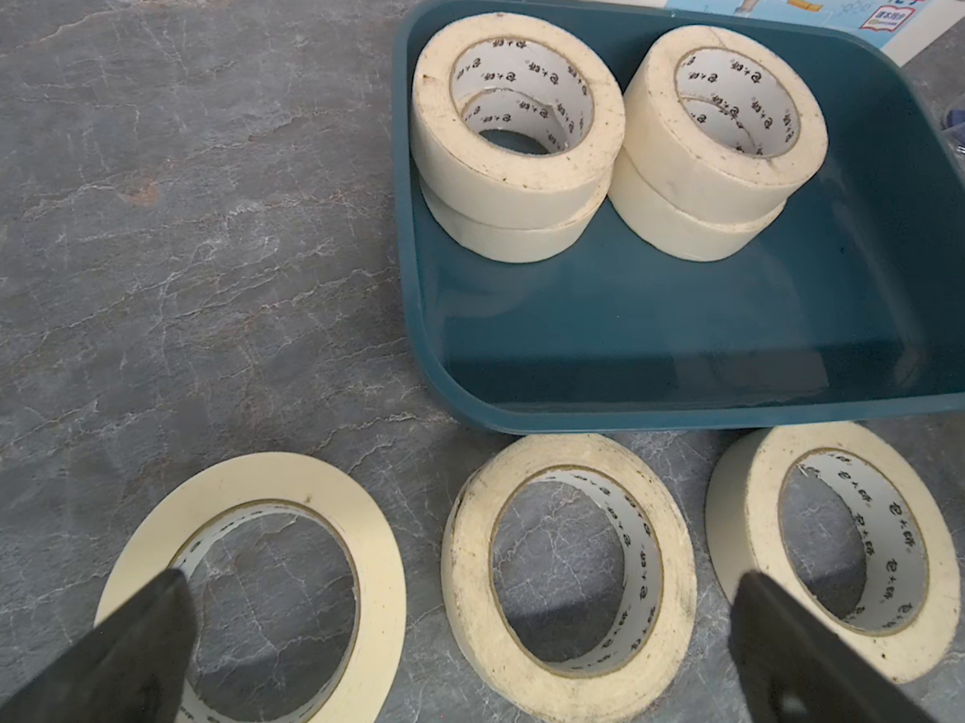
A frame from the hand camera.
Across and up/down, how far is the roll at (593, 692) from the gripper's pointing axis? right: 5.6 cm, then down: 15.0 cm
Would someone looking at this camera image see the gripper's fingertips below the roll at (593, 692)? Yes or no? no
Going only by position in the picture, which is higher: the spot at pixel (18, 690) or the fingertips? the fingertips
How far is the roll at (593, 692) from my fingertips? about 17.4 cm
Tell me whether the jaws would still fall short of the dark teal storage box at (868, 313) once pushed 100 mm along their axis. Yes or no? yes
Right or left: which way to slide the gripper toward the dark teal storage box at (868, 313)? right
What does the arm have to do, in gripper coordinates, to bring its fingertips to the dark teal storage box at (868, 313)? right: 27.8 cm, then down: 9.4 cm, then forward: 26.2 cm
